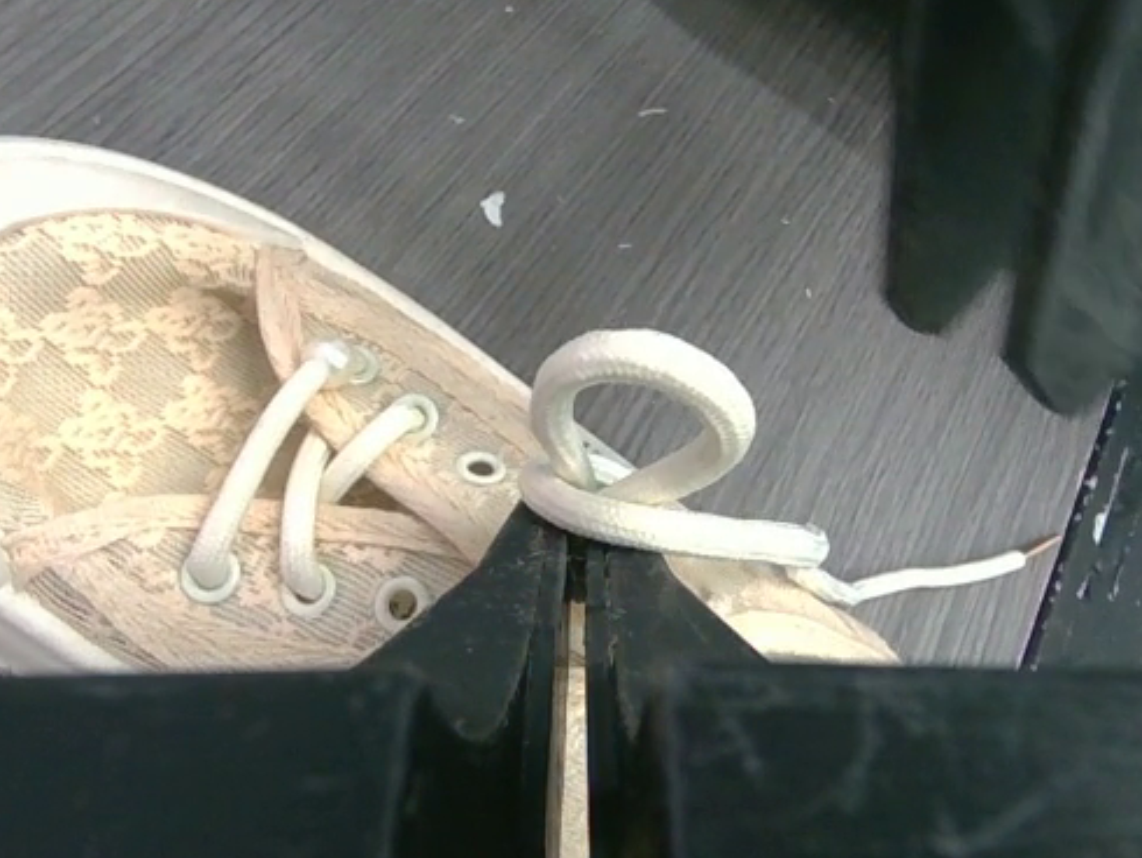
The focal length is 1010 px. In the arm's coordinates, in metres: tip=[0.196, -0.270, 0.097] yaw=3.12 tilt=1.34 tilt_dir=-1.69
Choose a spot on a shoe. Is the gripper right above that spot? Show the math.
Shoe: pixel (134, 441)
Spot straight below the gripper: (572, 511)
Offset right in the image ≈ -0.063 m
Offset up in the image ≈ 0.015 m
Image right, in the arm's axes = (cos(yaw), sin(yaw)) = (cos(3.12), sin(3.12)) = (-1.000, 0.022)
Image up, in the arm's axes = (-sin(yaw), cos(yaw)) = (-0.022, -1.000)
Move = offset right × image right + offset up × image up = -0.063 × (-1.000, 0.022) + 0.015 × (-0.022, -1.000) = (0.063, -0.016) m
Target = tip + move = (0.196, -0.270) + (0.063, -0.016) = (0.259, -0.286) m
Length of the move = √(0.063² + (-0.016)²) = 0.065 m
Lined up (within 0.02 m)? 0.065 ≥ 0.02, so no
